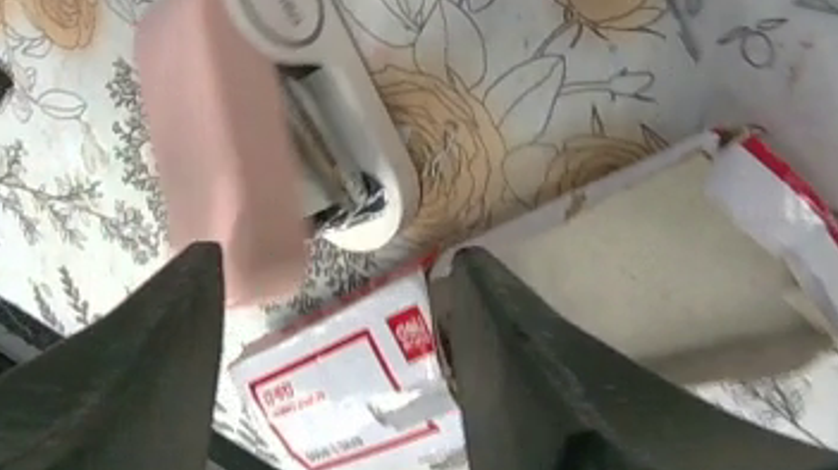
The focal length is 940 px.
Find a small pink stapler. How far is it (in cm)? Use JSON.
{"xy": [275, 144], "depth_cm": 16.7}
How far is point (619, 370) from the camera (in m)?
0.092
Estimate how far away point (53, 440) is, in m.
0.073
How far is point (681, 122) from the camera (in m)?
0.154
